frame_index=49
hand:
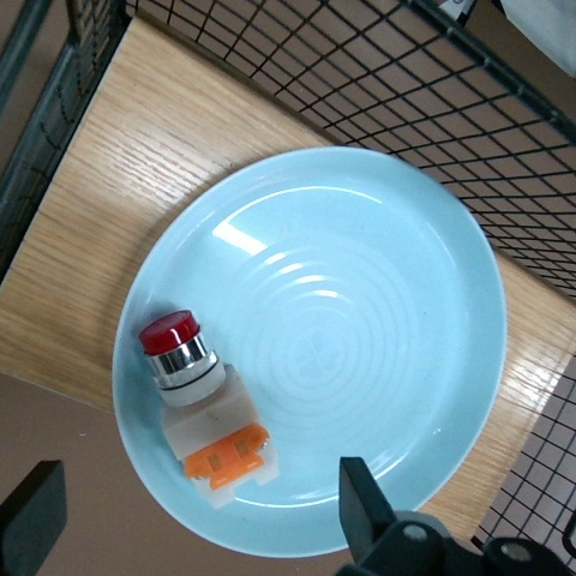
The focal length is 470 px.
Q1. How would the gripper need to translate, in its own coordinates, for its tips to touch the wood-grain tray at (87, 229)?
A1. 1.9 inches to the left, 3.4 inches up and 1.2 inches forward

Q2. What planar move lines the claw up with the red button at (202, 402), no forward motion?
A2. 0.1 inches to the left and 0.7 inches up

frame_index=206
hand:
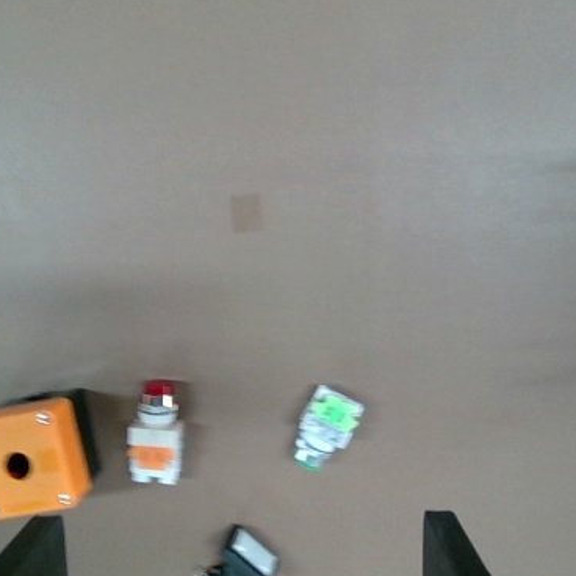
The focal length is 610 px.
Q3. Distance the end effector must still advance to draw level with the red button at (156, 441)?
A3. 12.2 inches

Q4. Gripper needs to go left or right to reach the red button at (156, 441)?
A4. left

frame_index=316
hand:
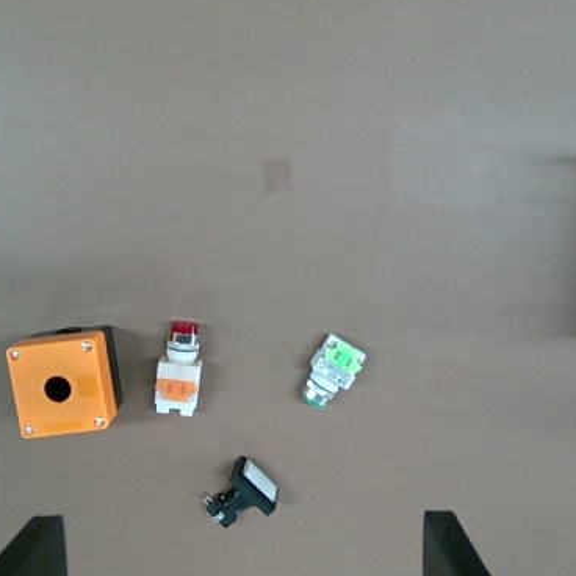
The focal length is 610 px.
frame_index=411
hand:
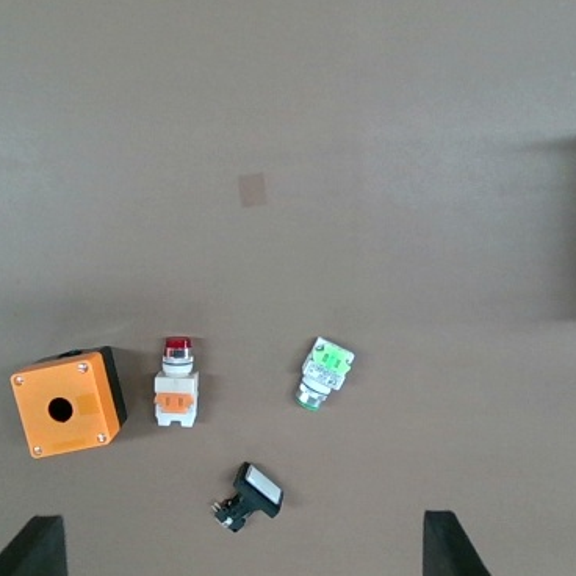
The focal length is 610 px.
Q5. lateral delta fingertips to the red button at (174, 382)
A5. 3.7 inches to the left

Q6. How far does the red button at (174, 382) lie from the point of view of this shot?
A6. 21.9 inches

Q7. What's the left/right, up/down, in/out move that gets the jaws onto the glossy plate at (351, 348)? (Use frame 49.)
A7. 2.6 inches to the right, 1.2 inches up and 2.5 inches forward

